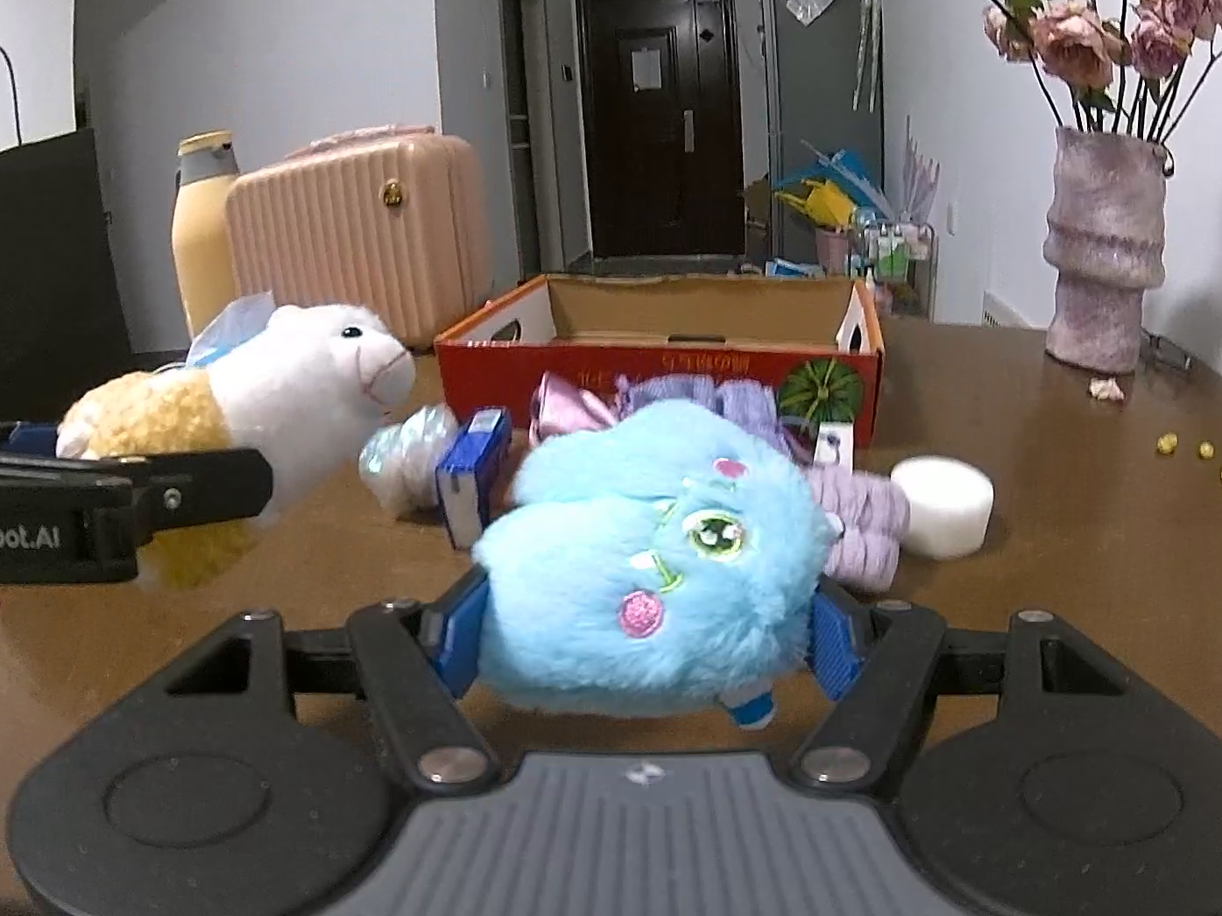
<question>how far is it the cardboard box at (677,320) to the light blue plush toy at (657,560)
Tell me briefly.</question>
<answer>approx 54.4 cm</answer>
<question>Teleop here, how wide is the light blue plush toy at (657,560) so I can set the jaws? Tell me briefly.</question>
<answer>Looks like 7.0 cm.</answer>
